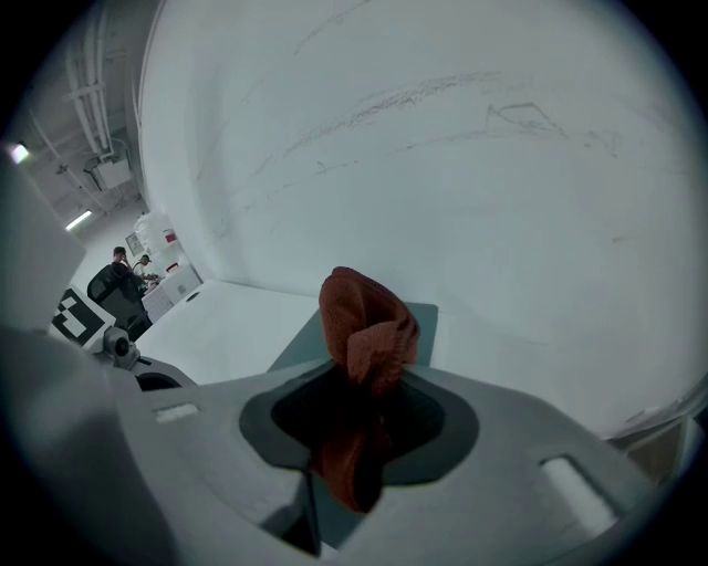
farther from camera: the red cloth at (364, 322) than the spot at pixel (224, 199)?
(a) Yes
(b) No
b
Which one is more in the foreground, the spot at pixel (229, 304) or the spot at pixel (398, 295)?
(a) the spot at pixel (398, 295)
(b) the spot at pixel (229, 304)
a
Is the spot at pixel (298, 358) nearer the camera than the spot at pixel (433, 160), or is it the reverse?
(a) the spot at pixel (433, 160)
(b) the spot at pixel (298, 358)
a
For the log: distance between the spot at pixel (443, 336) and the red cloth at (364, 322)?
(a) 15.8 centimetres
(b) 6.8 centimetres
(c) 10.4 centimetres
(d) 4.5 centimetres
c
